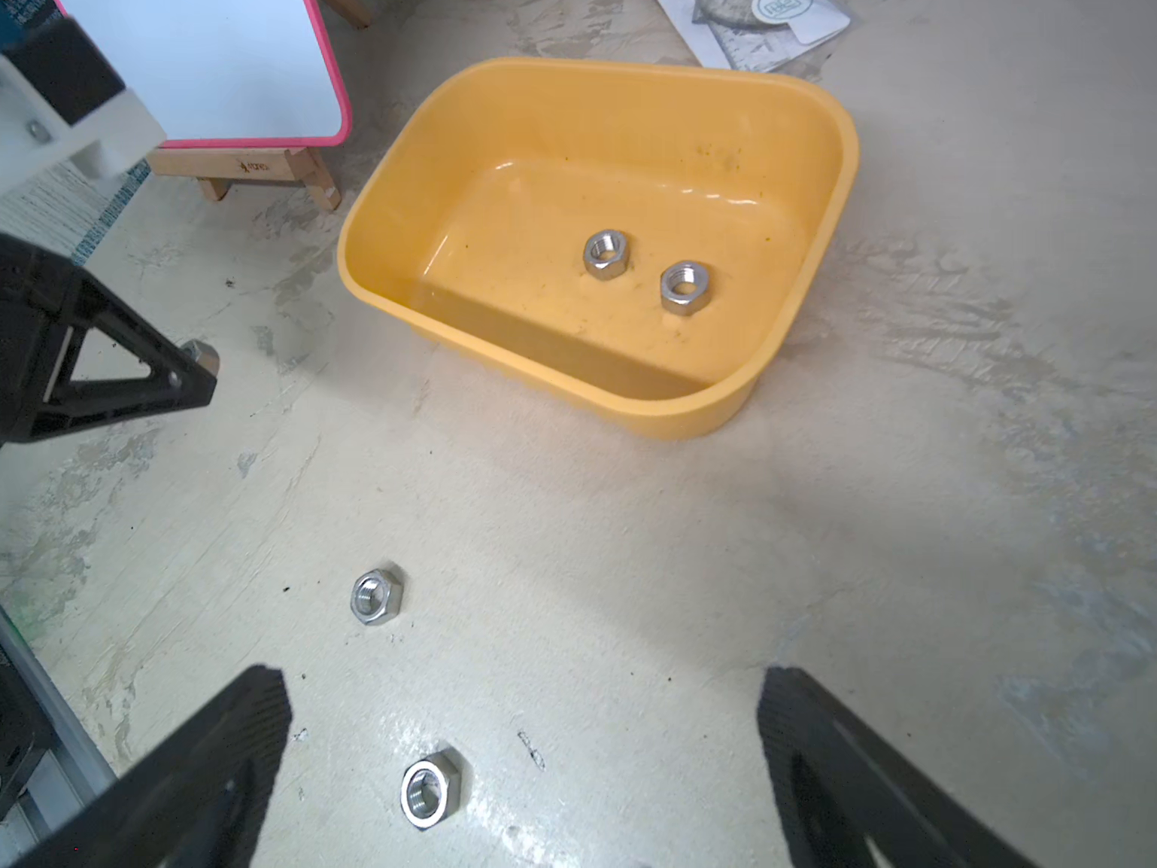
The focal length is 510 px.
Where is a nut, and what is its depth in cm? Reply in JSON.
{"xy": [433, 778], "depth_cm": 23.5}
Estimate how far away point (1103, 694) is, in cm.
17.2
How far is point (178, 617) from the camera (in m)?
0.325
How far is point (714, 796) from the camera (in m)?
0.198
